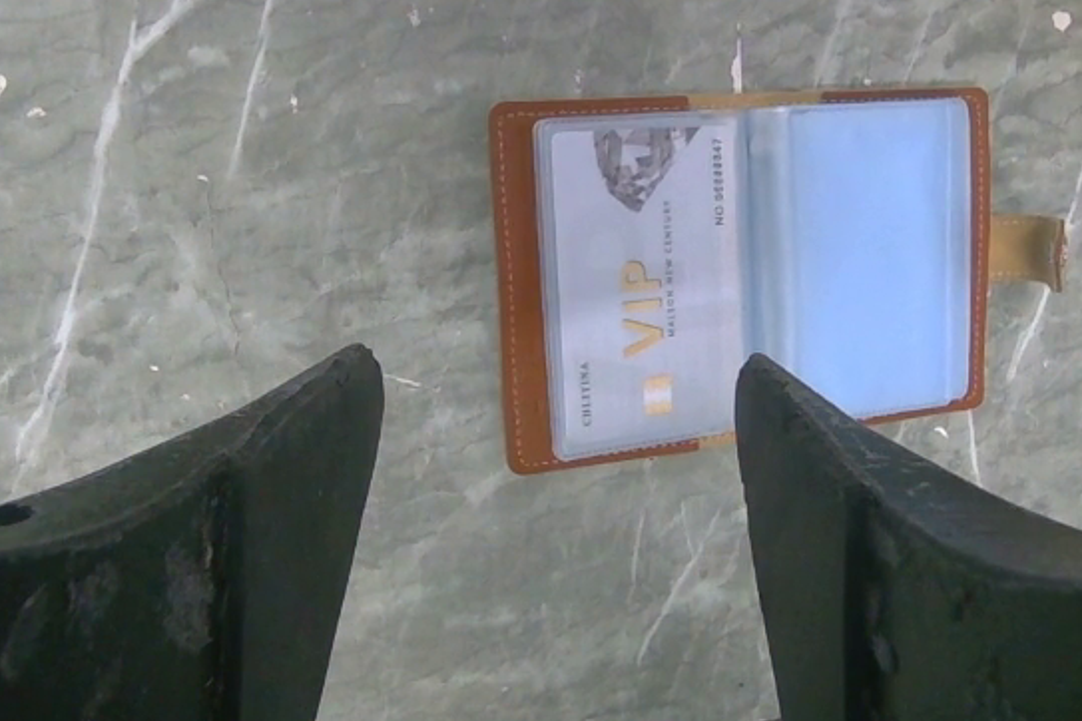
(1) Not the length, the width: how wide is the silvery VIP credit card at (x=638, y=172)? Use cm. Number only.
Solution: 5.8
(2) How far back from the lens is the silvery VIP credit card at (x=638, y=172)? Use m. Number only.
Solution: 0.238
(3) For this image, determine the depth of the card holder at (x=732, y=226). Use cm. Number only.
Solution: 24.7
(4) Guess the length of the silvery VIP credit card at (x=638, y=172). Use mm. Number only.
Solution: 93
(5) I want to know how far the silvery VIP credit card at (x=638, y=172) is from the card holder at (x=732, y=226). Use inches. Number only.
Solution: 1.3
